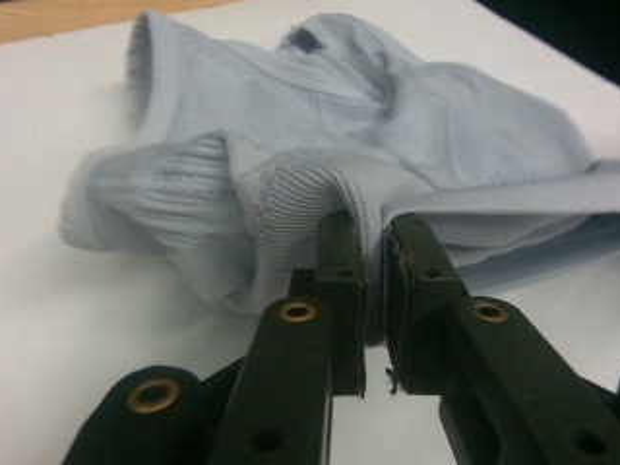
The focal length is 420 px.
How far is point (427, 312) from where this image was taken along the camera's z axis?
78mm

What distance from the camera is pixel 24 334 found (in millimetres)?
178

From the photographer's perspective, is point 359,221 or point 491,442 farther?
point 359,221

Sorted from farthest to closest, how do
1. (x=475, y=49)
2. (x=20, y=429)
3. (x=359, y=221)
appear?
(x=475, y=49)
(x=20, y=429)
(x=359, y=221)

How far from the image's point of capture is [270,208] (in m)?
0.109

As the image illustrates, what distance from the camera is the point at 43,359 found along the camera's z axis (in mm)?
172

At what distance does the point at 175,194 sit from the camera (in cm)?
12.3

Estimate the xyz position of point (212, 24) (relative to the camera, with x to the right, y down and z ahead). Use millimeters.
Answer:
(-79, -170, 346)

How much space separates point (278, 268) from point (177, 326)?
0.086 meters

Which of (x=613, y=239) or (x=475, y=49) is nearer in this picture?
(x=613, y=239)

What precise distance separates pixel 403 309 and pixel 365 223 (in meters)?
0.023

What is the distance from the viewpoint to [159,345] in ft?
0.596

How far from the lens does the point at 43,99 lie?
0.264 metres

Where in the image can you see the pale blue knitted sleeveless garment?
(345, 165)

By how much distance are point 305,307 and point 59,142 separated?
0.230m

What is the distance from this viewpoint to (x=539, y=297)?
22.4cm

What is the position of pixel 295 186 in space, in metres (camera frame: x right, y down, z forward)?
(-0.003, -0.011, 0.104)

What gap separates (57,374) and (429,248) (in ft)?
0.521
